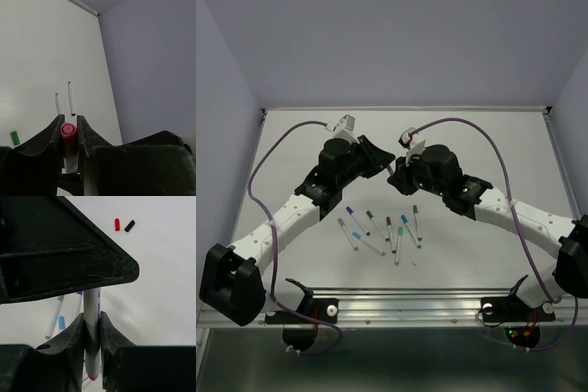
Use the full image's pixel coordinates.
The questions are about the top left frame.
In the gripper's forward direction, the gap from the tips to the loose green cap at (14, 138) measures 74 mm.
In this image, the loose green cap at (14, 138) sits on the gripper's left.
